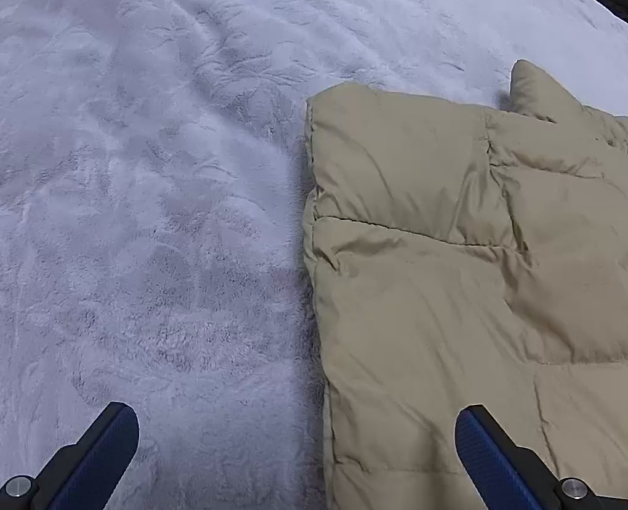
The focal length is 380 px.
The spot at (363, 111): more than 40cm from the lens or not? Nope.
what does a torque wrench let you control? how tightly a fastener is turned
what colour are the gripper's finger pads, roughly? dark blue and black
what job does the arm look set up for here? probably folding or picking up clothing
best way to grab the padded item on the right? pinch a loose edge or fold
